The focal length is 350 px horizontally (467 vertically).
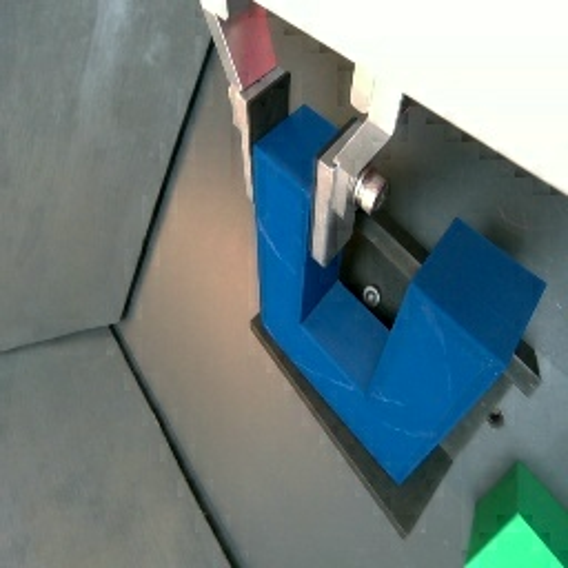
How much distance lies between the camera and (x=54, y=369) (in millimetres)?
350

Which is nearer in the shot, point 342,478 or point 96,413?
point 342,478

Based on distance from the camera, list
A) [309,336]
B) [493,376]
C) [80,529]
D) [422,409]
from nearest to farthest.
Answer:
[493,376] → [422,409] → [309,336] → [80,529]

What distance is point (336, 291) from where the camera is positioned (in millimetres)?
184

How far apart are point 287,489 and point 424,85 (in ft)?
0.755

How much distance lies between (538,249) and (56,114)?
34.1cm

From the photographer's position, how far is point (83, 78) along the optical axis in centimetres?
27.4

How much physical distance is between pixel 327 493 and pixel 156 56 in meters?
0.276

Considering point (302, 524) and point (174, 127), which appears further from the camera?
point (174, 127)

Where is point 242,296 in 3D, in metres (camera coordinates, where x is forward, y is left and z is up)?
(0.268, 0.027, -0.007)

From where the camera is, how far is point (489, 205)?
17.4 centimetres

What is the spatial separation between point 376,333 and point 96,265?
274 mm

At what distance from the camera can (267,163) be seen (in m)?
0.132

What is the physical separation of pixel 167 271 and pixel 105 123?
0.349 ft

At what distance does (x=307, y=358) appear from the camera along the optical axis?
0.185 meters

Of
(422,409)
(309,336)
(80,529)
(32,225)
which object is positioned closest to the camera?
(422,409)

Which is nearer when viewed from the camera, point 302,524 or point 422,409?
point 422,409

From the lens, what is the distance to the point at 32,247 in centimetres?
32.1

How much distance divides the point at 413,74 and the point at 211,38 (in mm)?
246

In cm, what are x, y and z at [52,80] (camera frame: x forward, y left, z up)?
(27.4, 18.0, 12.2)

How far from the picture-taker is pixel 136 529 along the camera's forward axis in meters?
0.286

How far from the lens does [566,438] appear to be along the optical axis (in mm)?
159

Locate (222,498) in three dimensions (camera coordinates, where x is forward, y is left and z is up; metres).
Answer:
(0.286, 0.045, -0.134)
